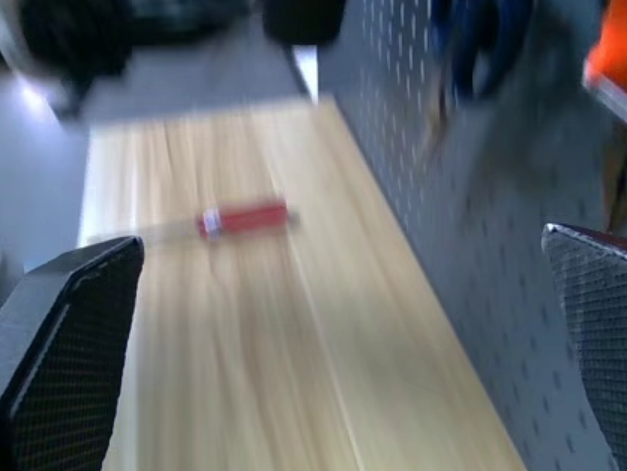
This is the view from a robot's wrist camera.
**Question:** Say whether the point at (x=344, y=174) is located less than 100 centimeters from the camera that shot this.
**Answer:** Yes

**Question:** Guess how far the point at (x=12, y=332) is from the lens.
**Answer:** 6.7 centimeters

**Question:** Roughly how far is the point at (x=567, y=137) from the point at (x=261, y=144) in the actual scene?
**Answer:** 43.9 centimeters

